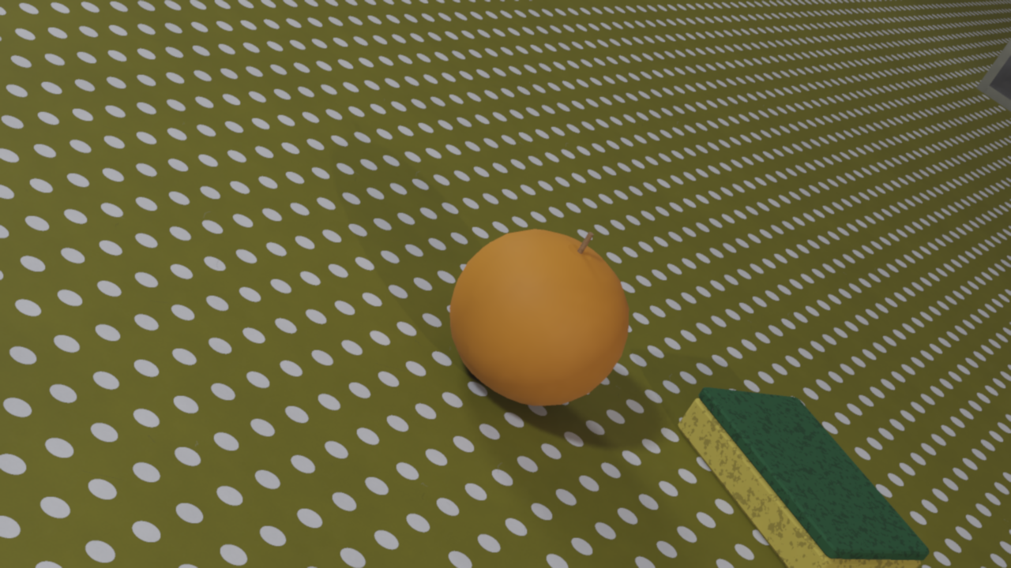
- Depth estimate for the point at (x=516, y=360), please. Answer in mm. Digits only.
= 695
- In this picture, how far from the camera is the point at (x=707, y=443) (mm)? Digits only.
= 774
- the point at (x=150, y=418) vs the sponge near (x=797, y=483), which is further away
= sponge near (x=797, y=483)
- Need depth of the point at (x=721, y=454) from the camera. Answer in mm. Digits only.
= 766
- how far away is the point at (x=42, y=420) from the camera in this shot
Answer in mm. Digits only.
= 561
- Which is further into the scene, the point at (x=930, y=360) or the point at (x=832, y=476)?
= point at (x=930, y=360)
